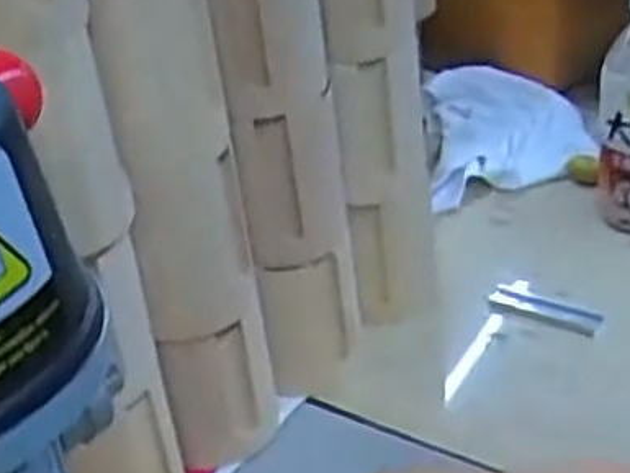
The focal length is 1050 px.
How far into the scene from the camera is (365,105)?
2.009 ft

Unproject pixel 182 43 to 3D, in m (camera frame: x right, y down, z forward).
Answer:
(-0.064, -0.094, 0.509)

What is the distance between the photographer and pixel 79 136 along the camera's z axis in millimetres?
453

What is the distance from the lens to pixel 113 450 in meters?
0.540

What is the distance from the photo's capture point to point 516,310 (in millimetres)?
718

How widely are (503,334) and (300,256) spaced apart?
164 mm

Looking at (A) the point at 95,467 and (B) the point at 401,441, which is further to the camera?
(B) the point at 401,441

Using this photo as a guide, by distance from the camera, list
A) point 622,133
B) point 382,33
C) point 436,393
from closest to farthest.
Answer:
point 382,33 < point 436,393 < point 622,133

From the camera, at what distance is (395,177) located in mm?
660

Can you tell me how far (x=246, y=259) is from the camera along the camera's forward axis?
1.905ft

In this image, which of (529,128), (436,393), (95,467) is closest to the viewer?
(95,467)

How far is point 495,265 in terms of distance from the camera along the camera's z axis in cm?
75.6

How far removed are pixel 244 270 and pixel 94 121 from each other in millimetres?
150

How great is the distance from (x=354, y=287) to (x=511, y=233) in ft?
0.614

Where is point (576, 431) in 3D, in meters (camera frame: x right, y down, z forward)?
(0.164, 0.122, 0.653)

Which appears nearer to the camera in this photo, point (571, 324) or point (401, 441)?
point (401, 441)

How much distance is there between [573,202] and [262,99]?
357mm

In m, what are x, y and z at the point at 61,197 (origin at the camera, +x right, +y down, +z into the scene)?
(-0.109, -0.017, 0.453)

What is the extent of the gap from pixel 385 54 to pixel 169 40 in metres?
0.164

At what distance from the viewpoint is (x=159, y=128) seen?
0.509 meters

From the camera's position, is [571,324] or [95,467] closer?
[95,467]

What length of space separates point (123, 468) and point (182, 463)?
51 millimetres

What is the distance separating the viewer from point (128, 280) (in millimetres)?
525
